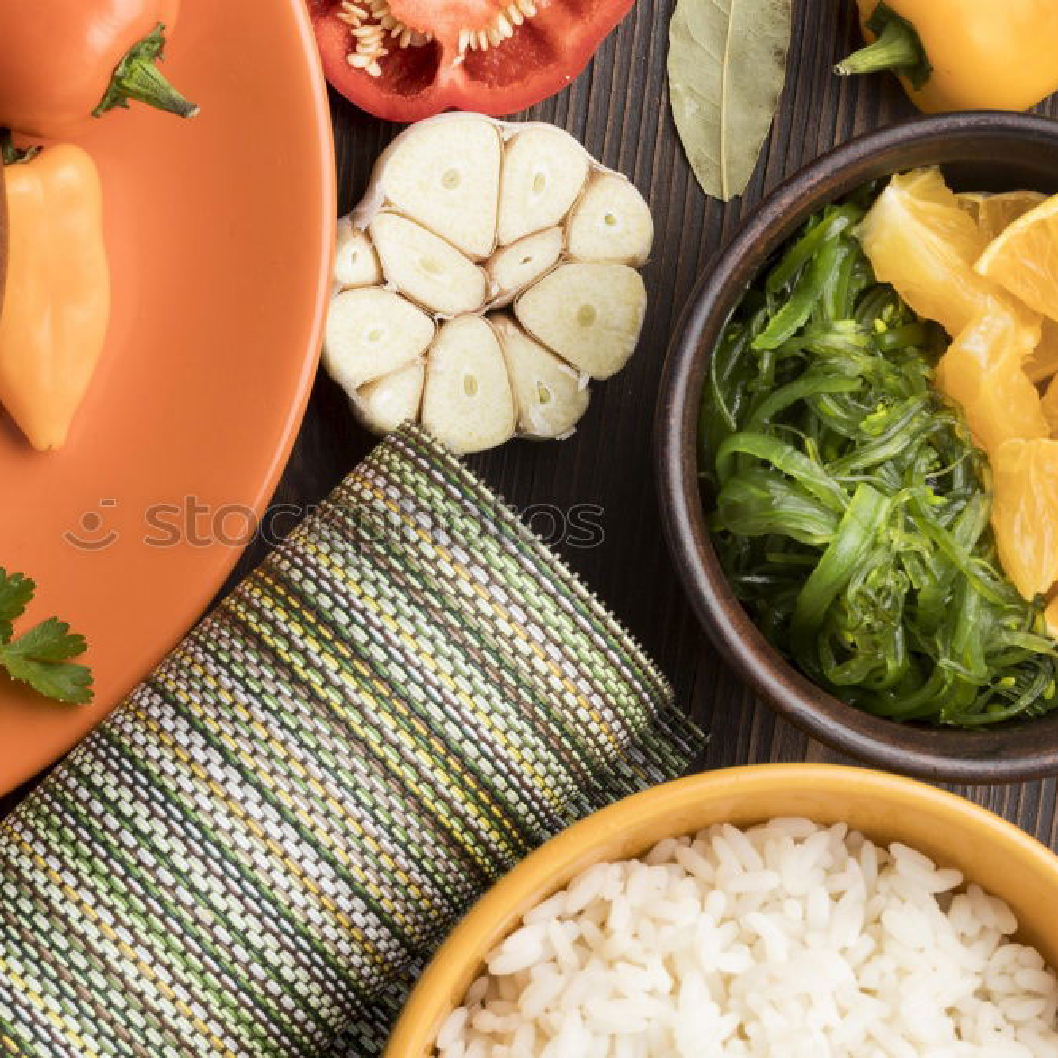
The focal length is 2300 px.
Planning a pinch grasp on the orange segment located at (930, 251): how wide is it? I'd say 2.0 cm.
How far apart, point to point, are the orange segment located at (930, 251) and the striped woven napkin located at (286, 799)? Roughly 15.4 cm.
